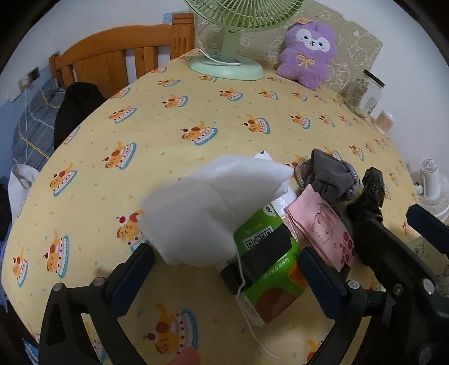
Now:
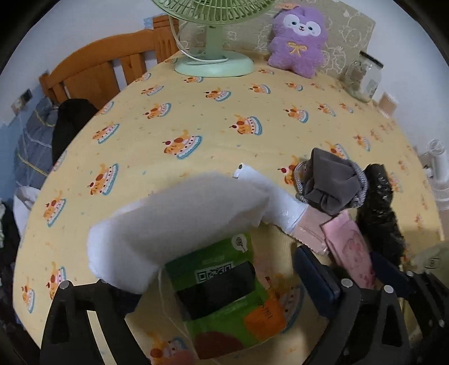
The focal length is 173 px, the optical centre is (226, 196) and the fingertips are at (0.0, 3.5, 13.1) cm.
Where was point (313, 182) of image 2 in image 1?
[314, 176]
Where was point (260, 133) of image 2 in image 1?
[268, 133]
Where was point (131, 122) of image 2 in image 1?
[148, 108]
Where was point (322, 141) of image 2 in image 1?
[321, 146]
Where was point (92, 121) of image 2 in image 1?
[107, 103]
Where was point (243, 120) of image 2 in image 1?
[253, 120]
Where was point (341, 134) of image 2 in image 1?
[339, 142]
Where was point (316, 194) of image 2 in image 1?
[317, 184]
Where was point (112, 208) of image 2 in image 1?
[130, 182]
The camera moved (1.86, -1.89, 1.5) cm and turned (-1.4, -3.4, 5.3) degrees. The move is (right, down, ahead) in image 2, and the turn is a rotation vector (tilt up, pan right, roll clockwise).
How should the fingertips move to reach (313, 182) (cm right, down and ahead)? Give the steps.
Same point in image 1: (314, 176)
Lens distortion: too large to triangulate
Estimated depth ≈ 12.2 cm
Right of the camera ≈ 6.7 cm
Down from the camera ≈ -1.0 cm
From the fingertips = (right, down, depth) - fingertips = (6.7, -1.0, 12.2) - (0.0, 3.5, 13.1) = (6.7, -4.5, -0.9) cm
If I closed now, would that point be between the fingertips? no
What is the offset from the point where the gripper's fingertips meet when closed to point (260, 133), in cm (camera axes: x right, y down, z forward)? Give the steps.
Same point in image 1: (268, 133)
Lens distortion: too large to triangulate
Estimated depth ≈ 17.7 cm
Right of the camera ≈ 3.7 cm
Down from the camera ≈ -6.8 cm
From the fingertips = (right, down, depth) - fingertips = (3.7, -6.8, 17.7) - (0.0, 3.5, 13.1) = (3.7, -10.3, 4.6) cm
If I closed now, would that point be between the fingertips? no
